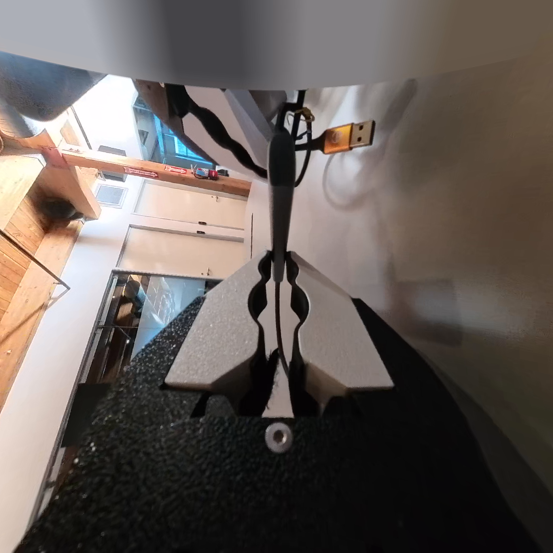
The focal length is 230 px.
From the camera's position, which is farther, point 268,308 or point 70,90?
point 268,308

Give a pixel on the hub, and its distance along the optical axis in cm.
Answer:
(280, 206), 9.7 cm

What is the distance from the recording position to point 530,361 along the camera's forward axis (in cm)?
6.4

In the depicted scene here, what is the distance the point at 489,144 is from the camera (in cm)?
8.0

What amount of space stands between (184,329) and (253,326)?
0.024m

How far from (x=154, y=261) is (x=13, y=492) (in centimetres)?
316.8

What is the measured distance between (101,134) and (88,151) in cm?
145.4

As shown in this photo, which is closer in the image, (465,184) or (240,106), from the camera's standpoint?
(465,184)

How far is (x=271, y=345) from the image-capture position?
330mm

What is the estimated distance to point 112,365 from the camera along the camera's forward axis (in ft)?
11.046

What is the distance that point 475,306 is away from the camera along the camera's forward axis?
7.9 centimetres

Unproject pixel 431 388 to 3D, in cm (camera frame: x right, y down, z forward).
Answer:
(4.2, 3.1, 6.3)

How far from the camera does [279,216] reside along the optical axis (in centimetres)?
10.3

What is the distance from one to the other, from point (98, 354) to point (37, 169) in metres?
2.550

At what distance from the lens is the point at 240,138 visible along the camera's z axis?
0.492ft

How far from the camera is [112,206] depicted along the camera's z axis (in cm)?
436.0

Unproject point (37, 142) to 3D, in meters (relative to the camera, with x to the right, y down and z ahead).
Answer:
(-2.969, -1.668, 2.887)

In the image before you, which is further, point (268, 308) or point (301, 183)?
point (268, 308)
